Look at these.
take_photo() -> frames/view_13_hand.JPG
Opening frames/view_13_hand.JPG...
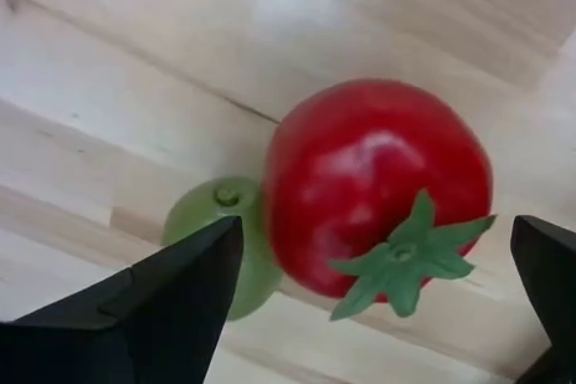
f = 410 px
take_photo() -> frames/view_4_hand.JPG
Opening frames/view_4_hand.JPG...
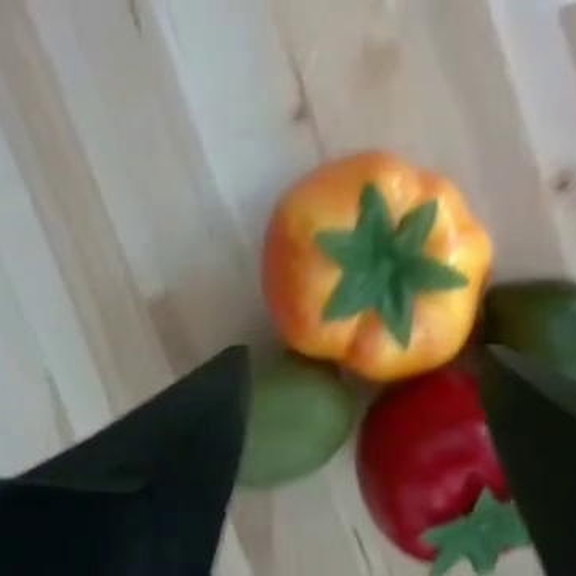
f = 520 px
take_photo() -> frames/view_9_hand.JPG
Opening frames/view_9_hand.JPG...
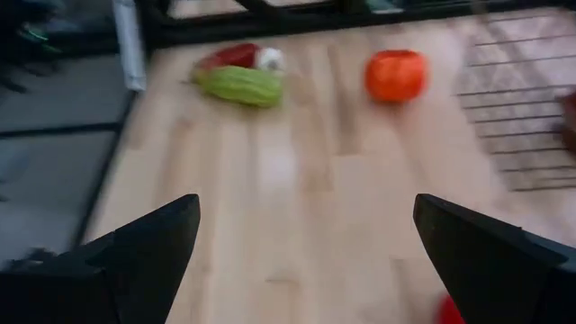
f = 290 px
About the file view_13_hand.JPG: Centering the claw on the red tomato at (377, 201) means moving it 0.4 centimeters left and 1.2 centimeters up.
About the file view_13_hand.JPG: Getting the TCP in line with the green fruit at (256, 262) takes 4.4 centimeters left and 2.5 centimeters down.
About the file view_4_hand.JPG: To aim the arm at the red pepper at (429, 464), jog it 2.3 centimeters right and 6.2 centimeters down.
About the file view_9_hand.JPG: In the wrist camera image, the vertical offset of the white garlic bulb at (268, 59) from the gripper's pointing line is 4.2 centimeters up.
